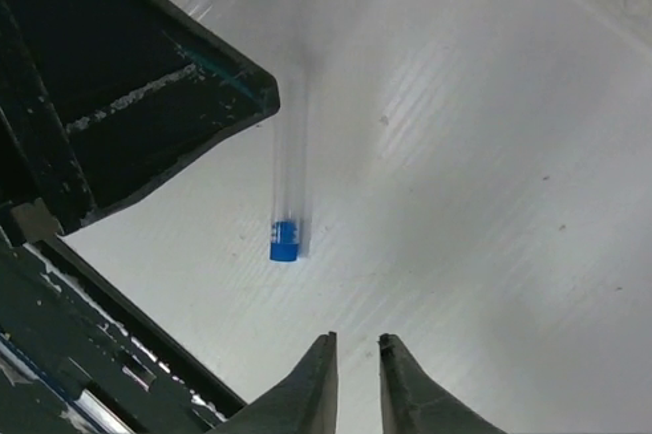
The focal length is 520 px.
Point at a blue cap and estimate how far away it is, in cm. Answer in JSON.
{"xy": [283, 231], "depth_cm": 23.4}
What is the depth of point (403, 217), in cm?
22.3
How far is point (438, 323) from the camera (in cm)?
22.8
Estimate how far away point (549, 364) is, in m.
0.219
